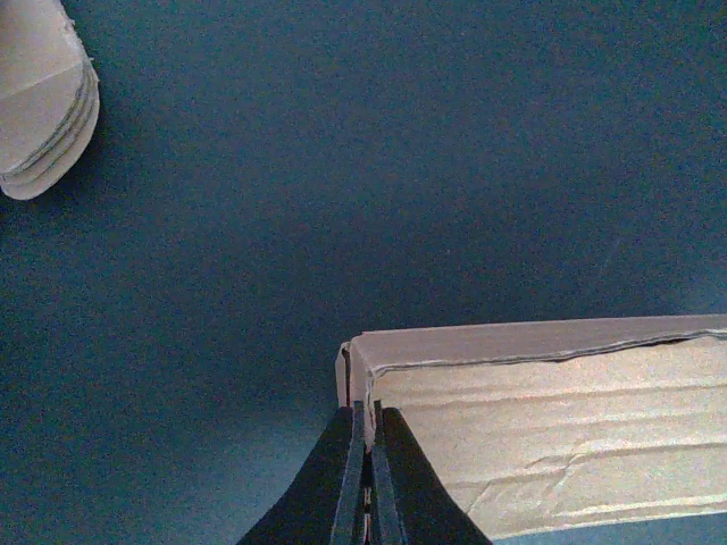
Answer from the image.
[request] What is the Euclidean distance between point (262, 421) and point (408, 480), in mm? Tell me briefly.
[reply] approx 149 mm
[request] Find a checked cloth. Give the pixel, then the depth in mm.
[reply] No checked cloth in view, so I can't say.
[request] Does this frame include the box?
[reply] Yes
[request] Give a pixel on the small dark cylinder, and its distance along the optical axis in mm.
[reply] I don't see the small dark cylinder anywhere in the frame.
[request] What distance separates point (621, 137) from the camera, in mm? Tell me briefly.
[reply] 245 mm or so.
